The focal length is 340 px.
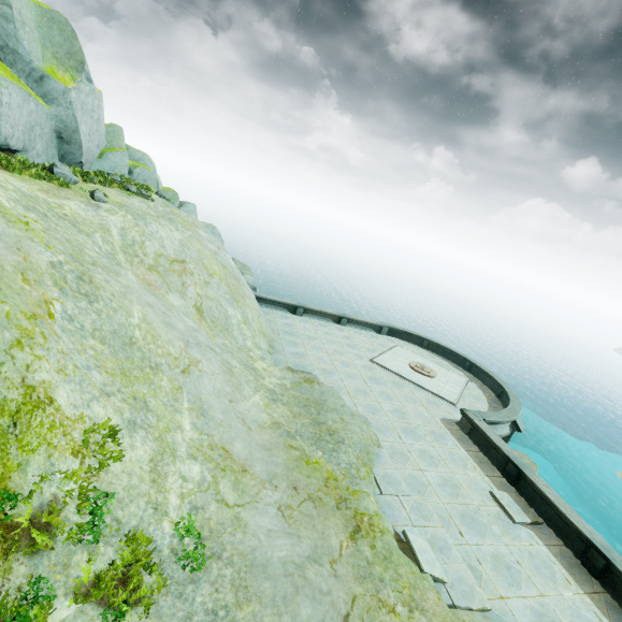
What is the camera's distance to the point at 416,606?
755cm

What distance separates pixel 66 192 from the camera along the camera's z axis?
46.4 feet

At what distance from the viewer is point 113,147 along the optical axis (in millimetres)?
21623

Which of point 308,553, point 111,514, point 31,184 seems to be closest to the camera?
point 111,514

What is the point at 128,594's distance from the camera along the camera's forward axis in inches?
240

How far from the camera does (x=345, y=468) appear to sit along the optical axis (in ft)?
36.6

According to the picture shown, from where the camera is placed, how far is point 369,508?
9894 millimetres

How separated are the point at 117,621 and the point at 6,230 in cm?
821

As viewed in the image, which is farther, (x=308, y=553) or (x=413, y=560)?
(x=413, y=560)

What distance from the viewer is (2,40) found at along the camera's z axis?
1482 cm

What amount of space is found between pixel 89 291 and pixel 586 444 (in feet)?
199

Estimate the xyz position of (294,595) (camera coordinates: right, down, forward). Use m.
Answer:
(-0.31, 5.84, 7.07)

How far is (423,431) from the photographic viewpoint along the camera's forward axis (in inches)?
624

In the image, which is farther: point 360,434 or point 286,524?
point 360,434

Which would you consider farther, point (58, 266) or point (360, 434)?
point (360, 434)

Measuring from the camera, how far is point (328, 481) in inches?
406

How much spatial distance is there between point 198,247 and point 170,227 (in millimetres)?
1664

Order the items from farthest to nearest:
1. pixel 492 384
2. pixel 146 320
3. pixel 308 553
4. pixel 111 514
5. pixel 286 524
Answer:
pixel 492 384
pixel 146 320
pixel 286 524
pixel 308 553
pixel 111 514

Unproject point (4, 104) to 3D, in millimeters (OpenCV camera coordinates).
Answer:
(-11754, -7941, 13692)

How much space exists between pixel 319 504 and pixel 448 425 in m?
10.1

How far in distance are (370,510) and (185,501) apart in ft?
16.8

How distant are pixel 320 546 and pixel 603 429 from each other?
301 ft

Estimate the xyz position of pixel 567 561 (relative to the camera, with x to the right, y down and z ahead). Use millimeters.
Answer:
(8376, 8150, 10885)
